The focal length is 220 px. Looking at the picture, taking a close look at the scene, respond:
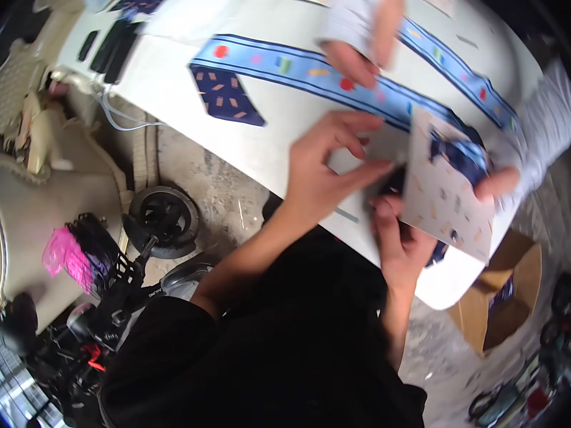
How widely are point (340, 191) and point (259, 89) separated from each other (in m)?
0.190

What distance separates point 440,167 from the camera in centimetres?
15.3

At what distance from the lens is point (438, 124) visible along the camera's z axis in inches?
6.51

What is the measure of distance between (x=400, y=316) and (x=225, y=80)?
1.430 feet

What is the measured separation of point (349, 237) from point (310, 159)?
143 millimetres

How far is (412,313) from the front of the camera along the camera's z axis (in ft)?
3.344

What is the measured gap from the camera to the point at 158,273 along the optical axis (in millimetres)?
1253

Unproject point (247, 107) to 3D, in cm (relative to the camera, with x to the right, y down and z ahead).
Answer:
(-5.3, -15.0, 27.9)

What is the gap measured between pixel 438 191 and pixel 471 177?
0.049 m

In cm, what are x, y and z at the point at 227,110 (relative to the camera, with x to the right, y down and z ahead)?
(-8.2, -15.0, 28.5)

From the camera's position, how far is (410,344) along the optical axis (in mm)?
1102

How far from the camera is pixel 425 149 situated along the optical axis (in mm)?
157

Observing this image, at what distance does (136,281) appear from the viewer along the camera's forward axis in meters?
0.688

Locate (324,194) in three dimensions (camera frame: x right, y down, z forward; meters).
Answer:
(0.039, -0.019, 0.216)

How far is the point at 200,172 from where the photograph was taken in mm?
1105

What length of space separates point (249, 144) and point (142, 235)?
754 millimetres

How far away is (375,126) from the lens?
0.650 feet
